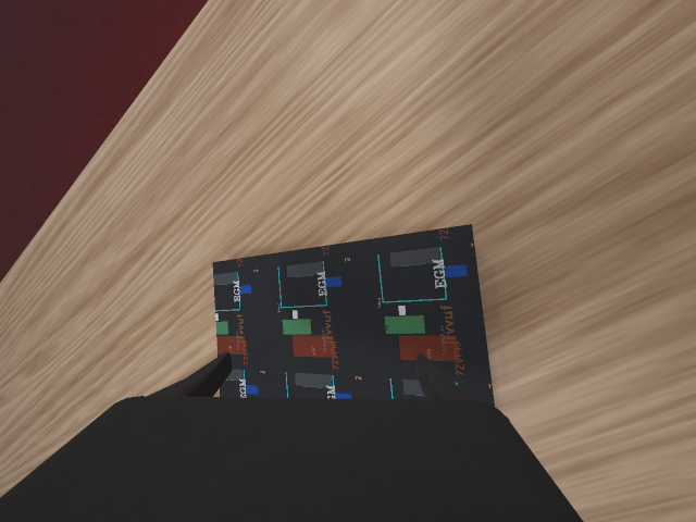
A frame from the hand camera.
<question>The book at <353, 319> is how far from the camera? Spell it out.</question>
<answer>one hundred sixty millimetres</answer>
<question>Point <443, 83> is how far from the camera? Spell it out.</question>
<answer>one hundred sixty-one millimetres</answer>
<question>Point <546, 308> is how far from the camera? Spell it out.</question>
<answer>one hundred thirty-eight millimetres</answer>
<question>Point <137, 223> is how far from the camera? Spell it out.</question>
<answer>two hundred seventy-two millimetres</answer>
